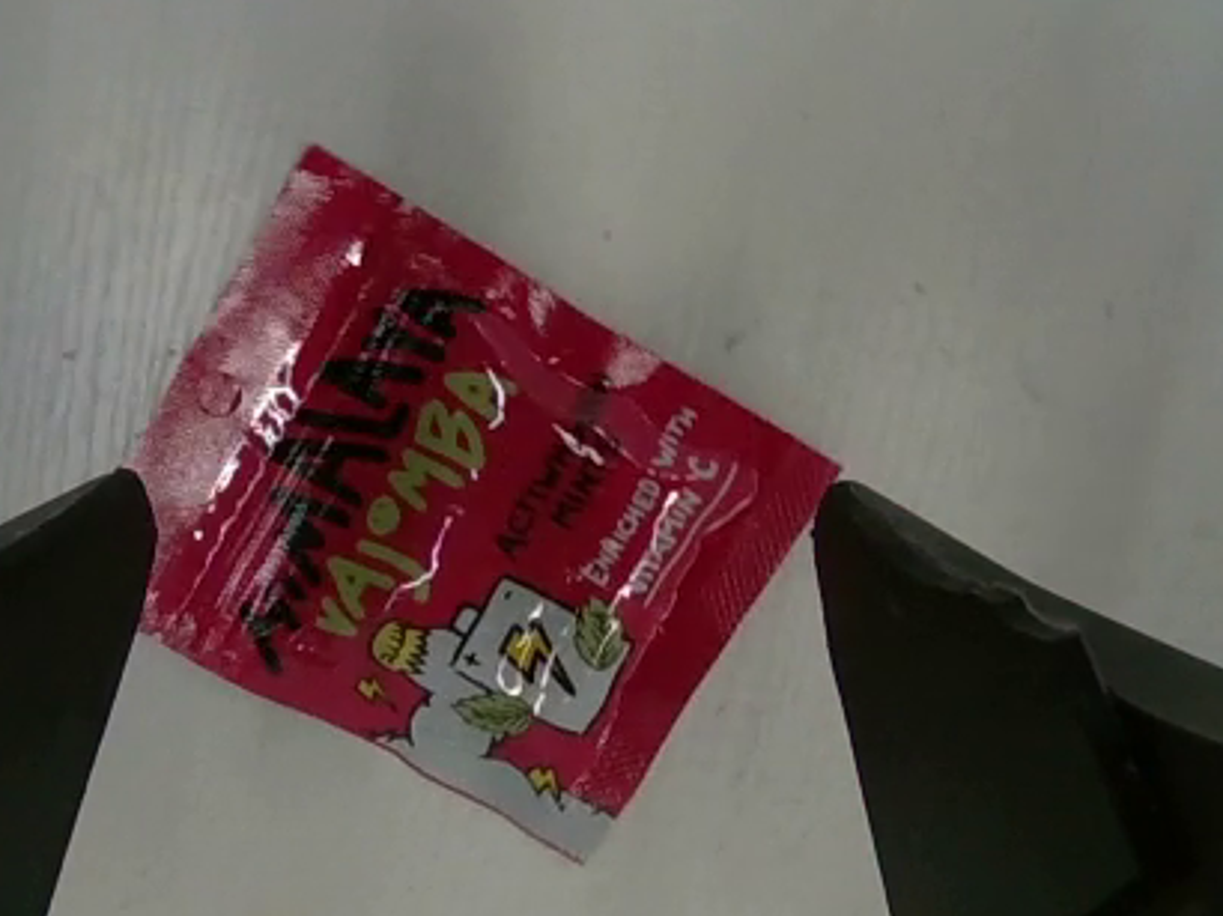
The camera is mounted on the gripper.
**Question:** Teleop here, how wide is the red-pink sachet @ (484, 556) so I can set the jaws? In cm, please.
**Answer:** 10.6 cm

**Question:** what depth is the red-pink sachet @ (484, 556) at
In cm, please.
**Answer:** 20.3 cm

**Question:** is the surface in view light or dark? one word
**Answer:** light

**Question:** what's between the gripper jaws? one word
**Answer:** sachet

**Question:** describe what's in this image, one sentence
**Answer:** A shiny red-pink sachet with black, green and white lettering and cartoon artwork lies on a pale surface between two black gripper jaws.

